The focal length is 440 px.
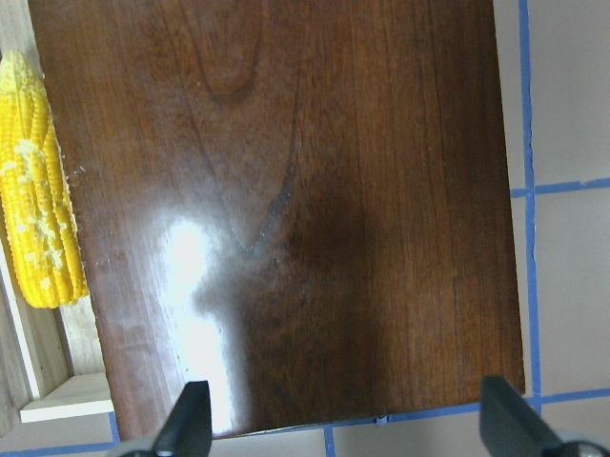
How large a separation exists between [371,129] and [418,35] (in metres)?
0.06

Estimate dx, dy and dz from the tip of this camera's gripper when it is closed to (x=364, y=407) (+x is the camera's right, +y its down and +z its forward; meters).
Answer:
(0.024, 0.054, 0.119)

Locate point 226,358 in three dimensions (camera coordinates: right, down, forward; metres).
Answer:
(-0.050, 0.079, 0.272)

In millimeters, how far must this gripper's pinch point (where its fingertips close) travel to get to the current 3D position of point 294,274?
112

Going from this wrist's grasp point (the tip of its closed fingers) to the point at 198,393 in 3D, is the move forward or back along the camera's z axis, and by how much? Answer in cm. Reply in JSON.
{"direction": "back", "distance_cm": 2.5}

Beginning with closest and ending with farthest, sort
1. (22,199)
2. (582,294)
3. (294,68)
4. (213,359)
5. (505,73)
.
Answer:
(294,68) → (213,359) → (22,199) → (505,73) → (582,294)

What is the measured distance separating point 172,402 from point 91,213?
125 millimetres

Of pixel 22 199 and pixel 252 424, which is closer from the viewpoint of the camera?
pixel 252 424

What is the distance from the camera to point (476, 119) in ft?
0.84

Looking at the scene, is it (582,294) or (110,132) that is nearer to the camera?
(110,132)

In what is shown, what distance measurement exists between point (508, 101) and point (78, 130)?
409 mm

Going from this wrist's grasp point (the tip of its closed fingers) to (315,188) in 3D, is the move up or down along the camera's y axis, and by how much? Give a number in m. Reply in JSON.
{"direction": "up", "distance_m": 0.082}

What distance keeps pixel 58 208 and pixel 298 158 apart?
178 mm

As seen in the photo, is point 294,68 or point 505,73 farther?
point 505,73

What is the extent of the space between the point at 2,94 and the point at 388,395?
0.33 m

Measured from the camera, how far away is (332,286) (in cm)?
26.8

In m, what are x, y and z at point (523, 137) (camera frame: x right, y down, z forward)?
(0.230, -0.099, 0.469)

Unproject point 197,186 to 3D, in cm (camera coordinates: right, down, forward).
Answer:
(-6.4, -2.6, 25.8)

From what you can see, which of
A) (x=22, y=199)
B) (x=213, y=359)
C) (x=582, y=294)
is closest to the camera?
(x=213, y=359)

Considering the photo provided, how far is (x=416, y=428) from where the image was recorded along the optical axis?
51.0 cm

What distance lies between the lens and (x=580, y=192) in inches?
18.79

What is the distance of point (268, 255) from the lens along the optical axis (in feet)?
0.87

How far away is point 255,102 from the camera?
0.25m

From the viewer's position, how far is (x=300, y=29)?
246mm

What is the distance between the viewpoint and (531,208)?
1.570 ft

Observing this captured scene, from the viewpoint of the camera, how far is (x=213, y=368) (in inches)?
10.73

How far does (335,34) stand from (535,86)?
1.025 ft
